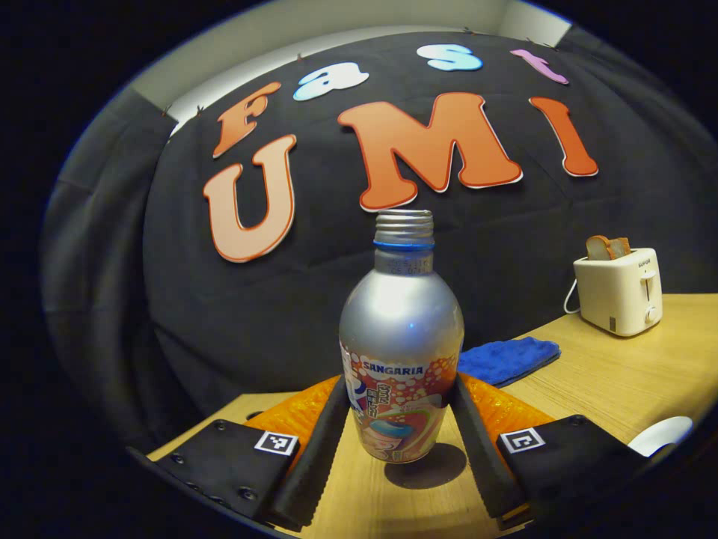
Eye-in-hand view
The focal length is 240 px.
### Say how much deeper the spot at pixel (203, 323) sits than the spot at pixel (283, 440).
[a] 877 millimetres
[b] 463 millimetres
[b]

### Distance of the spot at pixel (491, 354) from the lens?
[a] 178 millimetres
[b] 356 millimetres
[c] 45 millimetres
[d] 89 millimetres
[b]

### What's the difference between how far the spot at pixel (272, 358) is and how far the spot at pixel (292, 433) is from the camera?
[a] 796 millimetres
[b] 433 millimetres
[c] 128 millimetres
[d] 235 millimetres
[b]

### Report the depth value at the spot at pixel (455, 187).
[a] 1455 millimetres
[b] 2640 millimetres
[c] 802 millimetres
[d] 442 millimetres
[d]

